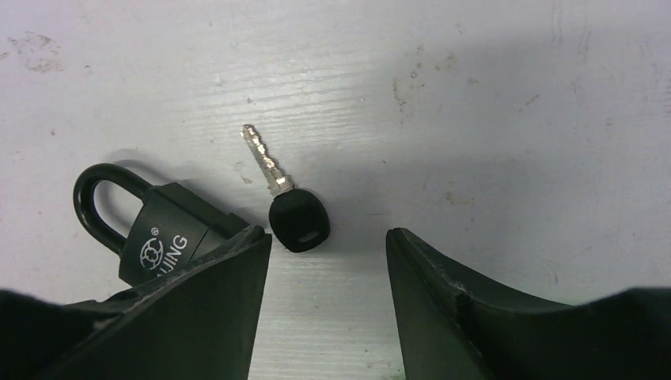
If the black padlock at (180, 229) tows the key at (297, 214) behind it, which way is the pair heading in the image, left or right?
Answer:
left
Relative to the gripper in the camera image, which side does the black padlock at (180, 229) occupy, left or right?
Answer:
left
